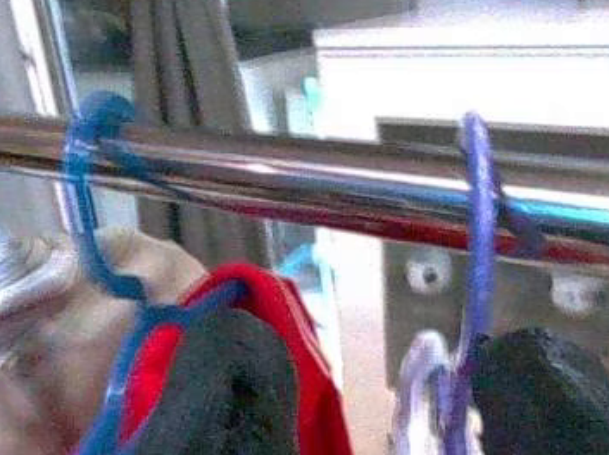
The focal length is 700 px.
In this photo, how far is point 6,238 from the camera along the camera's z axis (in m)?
0.280

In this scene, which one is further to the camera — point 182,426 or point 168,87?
point 168,87

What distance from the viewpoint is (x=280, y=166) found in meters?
0.170

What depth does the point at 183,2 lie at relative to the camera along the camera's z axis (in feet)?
3.793

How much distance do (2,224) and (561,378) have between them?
0.252m

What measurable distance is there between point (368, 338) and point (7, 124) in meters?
0.612

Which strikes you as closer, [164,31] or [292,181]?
[292,181]

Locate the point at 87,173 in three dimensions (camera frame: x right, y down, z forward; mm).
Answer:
(-62, -15, 201)

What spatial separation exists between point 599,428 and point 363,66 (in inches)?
25.47

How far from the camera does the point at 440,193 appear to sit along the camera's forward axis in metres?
0.142

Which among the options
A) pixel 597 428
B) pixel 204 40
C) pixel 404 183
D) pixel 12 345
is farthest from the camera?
pixel 204 40

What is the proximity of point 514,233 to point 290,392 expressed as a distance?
6.4 cm

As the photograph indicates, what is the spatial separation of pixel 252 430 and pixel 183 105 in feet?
3.826

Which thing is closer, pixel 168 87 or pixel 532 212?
pixel 532 212

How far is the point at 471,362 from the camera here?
4.72 inches

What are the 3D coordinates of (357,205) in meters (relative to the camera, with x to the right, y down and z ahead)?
(0.012, -0.005, 0.158)

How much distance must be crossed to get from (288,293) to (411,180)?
0.173 metres

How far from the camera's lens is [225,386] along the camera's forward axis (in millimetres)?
75

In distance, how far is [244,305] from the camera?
1.003 ft

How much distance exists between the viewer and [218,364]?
8.0cm

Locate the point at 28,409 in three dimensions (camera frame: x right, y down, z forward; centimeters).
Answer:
(-11.2, 7.4, 28.0)

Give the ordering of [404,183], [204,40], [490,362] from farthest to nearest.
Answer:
[204,40] > [404,183] > [490,362]

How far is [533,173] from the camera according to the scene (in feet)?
0.435
